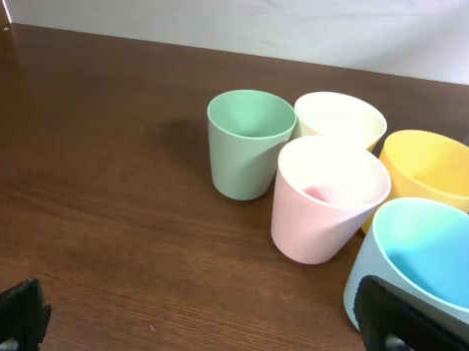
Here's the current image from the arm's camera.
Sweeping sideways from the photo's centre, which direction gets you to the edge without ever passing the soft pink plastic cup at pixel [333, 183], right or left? left
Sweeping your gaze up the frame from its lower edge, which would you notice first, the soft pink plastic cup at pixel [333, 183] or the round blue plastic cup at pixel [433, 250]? the round blue plastic cup
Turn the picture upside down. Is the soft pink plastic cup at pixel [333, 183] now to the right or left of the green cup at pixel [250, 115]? left
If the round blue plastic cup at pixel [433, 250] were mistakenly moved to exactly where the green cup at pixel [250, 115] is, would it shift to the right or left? left
